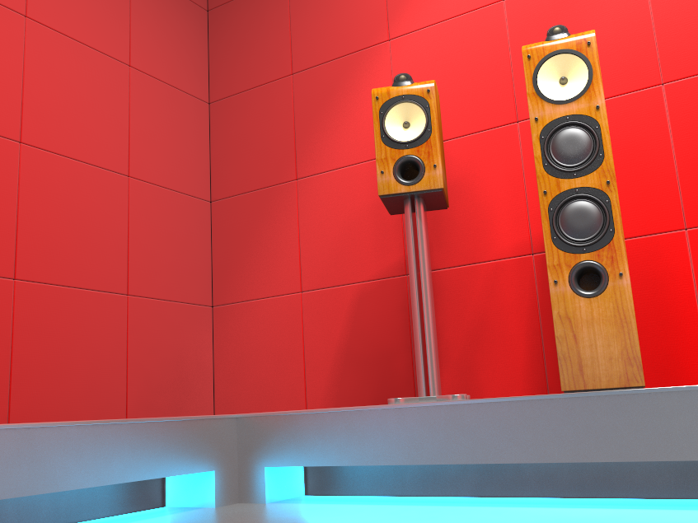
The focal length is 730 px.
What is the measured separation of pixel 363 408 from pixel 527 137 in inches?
49.6

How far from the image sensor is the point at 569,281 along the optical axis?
194 cm

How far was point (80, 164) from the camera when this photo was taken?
9.26 ft

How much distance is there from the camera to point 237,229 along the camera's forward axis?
3.33 metres

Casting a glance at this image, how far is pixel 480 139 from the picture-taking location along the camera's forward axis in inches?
109

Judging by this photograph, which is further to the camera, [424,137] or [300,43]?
[300,43]

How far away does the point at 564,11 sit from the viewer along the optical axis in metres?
2.65

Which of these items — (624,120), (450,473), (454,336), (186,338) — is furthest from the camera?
(186,338)

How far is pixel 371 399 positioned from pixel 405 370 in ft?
0.62

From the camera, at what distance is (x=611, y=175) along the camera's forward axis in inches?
76.8

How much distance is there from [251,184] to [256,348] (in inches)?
29.4

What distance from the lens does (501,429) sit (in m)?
1.75

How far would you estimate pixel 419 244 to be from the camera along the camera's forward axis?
2.26 meters

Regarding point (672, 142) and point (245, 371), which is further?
point (245, 371)

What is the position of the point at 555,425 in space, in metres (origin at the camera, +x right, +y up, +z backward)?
(0.47, -0.38, -1.68)

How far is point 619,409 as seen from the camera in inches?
63.5

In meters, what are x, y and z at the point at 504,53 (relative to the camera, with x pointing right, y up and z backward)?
(0.59, 0.79, -2.76)

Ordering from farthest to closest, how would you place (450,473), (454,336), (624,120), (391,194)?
1. (454,336)
2. (624,120)
3. (391,194)
4. (450,473)

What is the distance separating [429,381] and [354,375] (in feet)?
2.50

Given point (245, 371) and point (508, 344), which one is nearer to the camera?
point (508, 344)

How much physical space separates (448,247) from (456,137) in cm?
43

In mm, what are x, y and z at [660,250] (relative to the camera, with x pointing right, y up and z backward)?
(1005, 35, -2363)

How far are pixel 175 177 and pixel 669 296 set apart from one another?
6.84 ft
